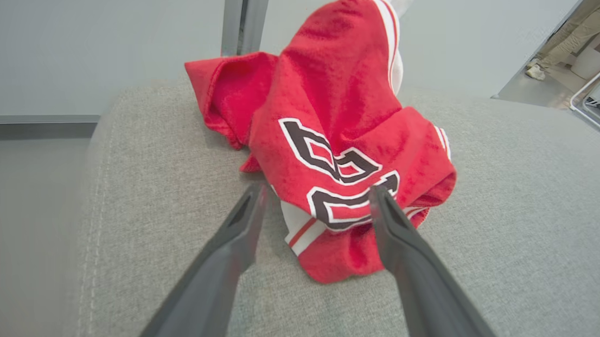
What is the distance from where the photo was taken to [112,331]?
0.14 m

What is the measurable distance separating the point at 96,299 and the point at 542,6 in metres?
1.14

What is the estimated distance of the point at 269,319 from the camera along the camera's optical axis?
0.14m

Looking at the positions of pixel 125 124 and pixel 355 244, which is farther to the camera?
pixel 125 124

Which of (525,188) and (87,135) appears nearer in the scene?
(525,188)

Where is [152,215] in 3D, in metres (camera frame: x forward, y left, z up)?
(0.177, 0.097, -0.031)

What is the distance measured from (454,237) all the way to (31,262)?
602 millimetres

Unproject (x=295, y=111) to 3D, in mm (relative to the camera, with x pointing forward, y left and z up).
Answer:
(143, 2, 31)

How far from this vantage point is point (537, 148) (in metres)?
0.38

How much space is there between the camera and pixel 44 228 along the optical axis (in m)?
0.46

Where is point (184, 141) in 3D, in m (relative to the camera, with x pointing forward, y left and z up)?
(0.221, 0.094, 0.023)

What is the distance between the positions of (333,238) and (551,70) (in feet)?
15.88

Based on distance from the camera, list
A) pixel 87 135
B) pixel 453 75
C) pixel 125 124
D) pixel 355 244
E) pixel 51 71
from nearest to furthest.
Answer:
pixel 355 244 → pixel 125 124 → pixel 51 71 → pixel 87 135 → pixel 453 75

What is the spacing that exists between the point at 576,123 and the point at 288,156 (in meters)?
0.76

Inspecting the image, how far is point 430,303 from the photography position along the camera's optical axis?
0.06m

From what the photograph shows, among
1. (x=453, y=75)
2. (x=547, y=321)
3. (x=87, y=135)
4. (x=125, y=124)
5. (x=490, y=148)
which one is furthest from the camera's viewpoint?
(x=453, y=75)

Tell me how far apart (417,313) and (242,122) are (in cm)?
17.5

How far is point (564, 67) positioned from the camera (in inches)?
137.22

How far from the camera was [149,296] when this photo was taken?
14.6 cm

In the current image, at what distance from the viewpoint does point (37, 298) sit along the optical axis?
15.30 inches

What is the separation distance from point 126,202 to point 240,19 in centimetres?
46.6

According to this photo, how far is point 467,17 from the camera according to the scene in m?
0.67

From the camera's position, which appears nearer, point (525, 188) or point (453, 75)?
point (525, 188)
